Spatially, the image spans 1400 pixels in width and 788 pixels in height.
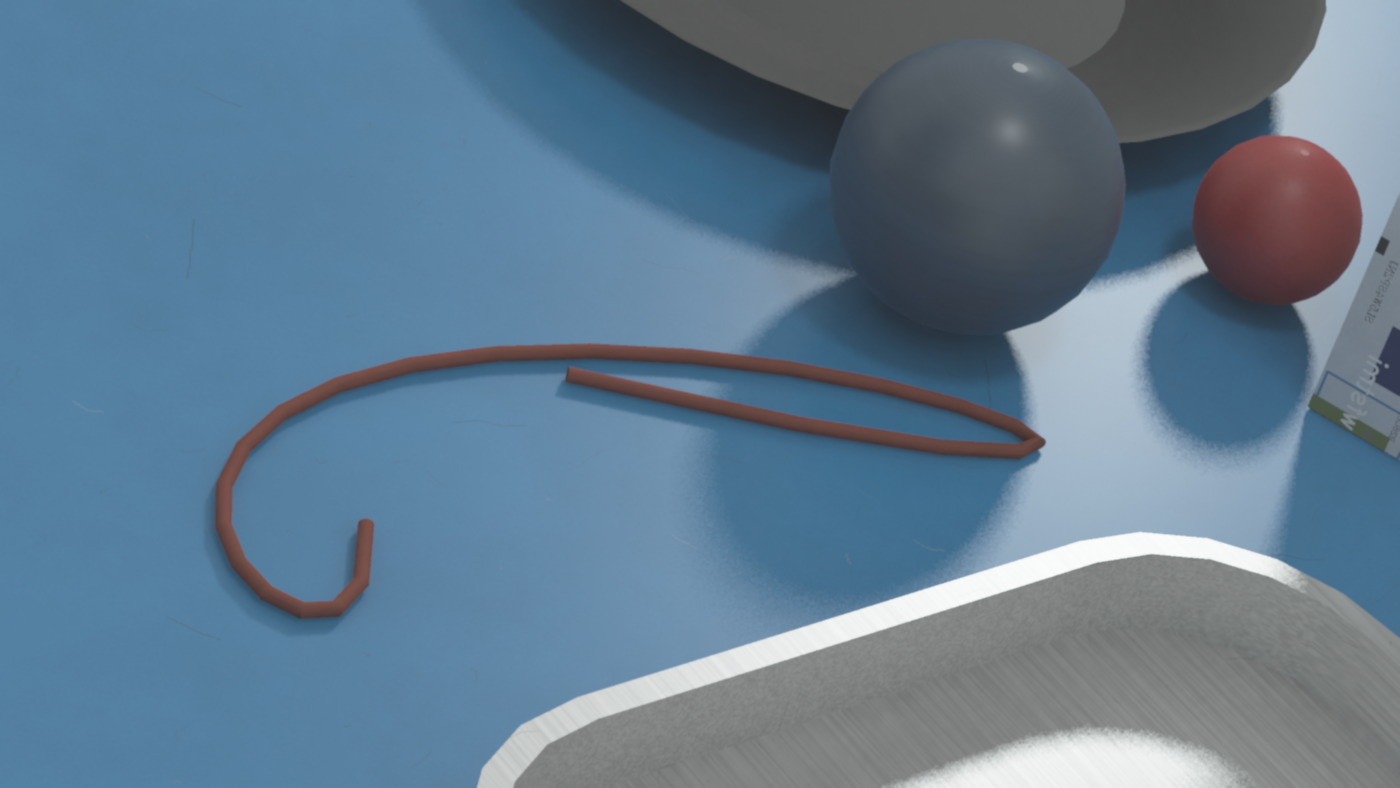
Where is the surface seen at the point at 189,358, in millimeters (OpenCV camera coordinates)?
(-108, -7, 996)

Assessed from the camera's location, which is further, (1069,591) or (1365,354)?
(1365,354)

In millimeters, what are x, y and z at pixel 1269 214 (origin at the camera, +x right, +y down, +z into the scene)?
(131, -41, 1088)

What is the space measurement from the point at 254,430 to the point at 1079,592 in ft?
0.57

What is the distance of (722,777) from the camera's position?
932mm

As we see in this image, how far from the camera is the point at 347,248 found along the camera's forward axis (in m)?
1.04

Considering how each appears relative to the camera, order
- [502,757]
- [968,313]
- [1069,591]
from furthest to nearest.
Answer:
1. [968,313]
2. [1069,591]
3. [502,757]

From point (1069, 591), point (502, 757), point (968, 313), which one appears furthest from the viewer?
point (968, 313)

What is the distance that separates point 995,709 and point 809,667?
2.01 inches

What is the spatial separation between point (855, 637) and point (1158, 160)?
0.817 ft

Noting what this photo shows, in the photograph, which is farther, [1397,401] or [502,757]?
[1397,401]

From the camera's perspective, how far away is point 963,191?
102.9 centimetres

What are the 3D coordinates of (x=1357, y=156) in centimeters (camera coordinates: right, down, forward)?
(16.4, -5.9, 117.7)

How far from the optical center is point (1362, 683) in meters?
0.99

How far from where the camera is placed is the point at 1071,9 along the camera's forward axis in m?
1.19

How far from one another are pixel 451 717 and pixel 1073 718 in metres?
0.13

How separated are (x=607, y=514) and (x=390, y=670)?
76mm

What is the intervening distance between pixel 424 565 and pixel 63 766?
10.3cm

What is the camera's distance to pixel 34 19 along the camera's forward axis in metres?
1.08

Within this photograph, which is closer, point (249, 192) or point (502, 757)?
point (502, 757)

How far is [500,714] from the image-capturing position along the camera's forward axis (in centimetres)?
93.4

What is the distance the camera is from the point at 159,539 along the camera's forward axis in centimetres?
94.9

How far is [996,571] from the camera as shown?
970mm
